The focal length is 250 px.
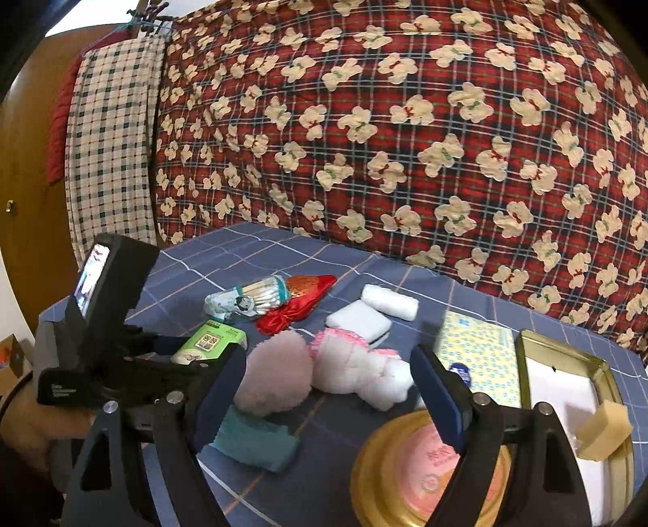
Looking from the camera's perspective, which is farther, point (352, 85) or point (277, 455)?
point (352, 85)

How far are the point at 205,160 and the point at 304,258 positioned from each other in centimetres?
50.6

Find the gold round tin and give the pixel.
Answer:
[429,470]

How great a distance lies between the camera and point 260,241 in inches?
20.39

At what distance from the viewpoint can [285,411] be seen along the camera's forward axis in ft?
0.637

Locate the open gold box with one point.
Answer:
(575,365)

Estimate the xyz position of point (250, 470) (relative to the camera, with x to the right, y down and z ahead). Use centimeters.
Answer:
(-5.9, 14.5, 14.1)

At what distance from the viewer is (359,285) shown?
0.394 m

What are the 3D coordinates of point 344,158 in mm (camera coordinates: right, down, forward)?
(32, -226, 429)

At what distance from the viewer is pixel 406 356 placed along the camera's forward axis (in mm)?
269

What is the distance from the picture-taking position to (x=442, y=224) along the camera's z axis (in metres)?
0.404

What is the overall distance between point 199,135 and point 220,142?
0.155 meters

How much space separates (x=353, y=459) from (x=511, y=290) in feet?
1.421

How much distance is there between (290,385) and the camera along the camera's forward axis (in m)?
0.171

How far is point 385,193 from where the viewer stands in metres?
0.429

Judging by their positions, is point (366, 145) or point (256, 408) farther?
point (366, 145)

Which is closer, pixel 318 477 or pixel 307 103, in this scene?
pixel 318 477

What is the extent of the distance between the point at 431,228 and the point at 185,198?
77.6 centimetres

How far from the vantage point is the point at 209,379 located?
0.259ft
